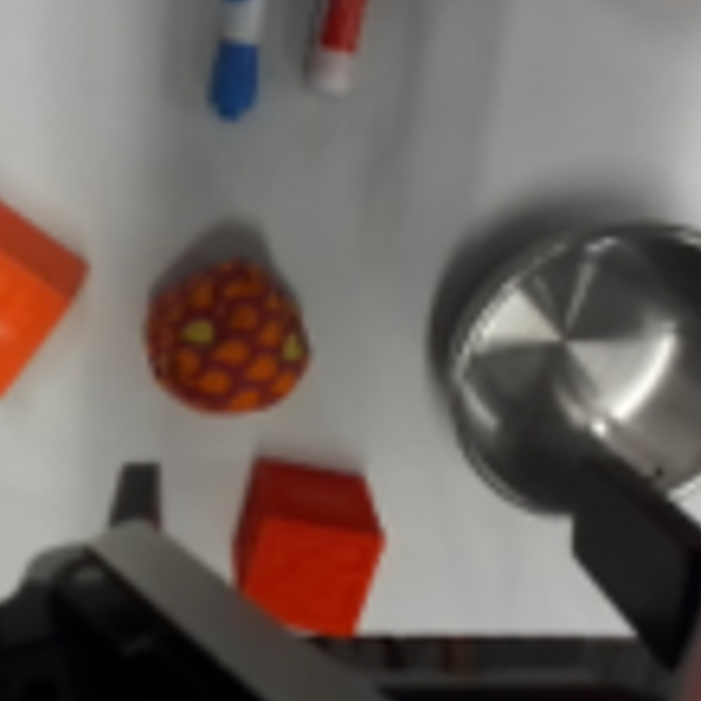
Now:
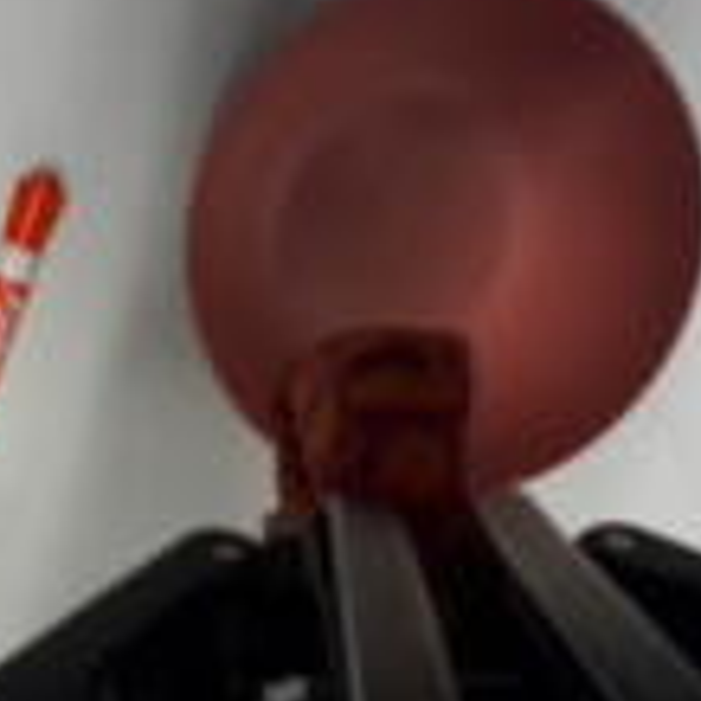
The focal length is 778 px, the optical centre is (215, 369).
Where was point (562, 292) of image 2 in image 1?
out of view
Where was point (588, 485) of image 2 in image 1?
out of view
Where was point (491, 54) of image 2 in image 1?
out of view
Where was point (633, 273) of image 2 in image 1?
out of view
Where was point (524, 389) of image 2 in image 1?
out of view
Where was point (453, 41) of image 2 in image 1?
out of view
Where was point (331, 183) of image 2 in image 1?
out of view
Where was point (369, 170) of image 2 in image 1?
out of view
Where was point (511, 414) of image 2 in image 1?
out of view
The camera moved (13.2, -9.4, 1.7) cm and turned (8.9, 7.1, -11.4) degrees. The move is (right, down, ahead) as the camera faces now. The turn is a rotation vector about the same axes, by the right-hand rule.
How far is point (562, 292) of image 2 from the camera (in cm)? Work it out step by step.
In image 1: out of view, so can't triangulate
Estimated depth: about 31.1 cm
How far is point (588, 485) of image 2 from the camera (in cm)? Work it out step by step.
In image 1: out of view, so can't triangulate
Estimated depth: about 35.1 cm
